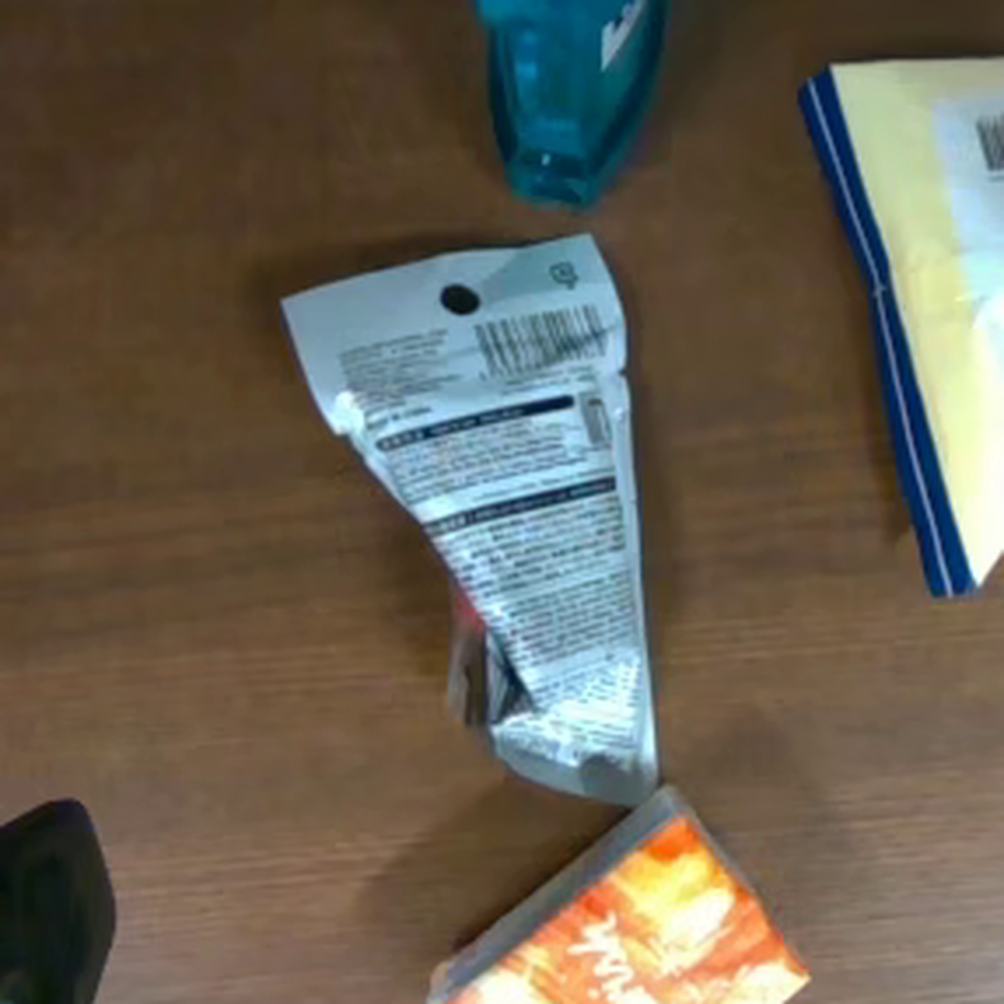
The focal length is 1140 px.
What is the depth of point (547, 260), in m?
0.287
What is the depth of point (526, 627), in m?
0.252
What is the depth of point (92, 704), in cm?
27.5
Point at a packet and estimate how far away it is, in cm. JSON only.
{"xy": [467, 344], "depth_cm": 26.7}
